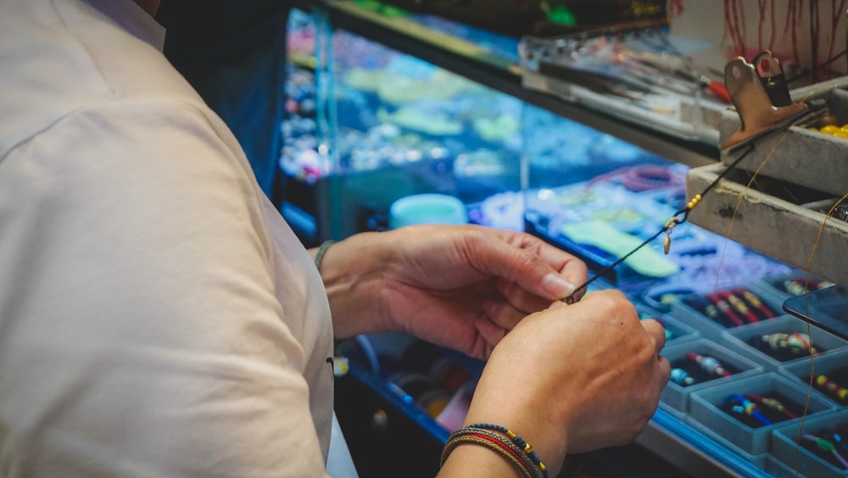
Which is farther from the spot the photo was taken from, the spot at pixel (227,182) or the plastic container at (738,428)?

the plastic container at (738,428)

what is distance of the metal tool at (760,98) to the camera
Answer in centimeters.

79.5 cm

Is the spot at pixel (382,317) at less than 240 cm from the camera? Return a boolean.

true

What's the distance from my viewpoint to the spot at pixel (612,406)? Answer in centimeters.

79.2 cm

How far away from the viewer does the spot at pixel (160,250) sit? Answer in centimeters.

62.1 cm

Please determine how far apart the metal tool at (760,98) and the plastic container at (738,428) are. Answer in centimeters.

22.7 cm

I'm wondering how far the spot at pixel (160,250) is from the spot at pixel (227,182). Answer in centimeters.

5.0 cm

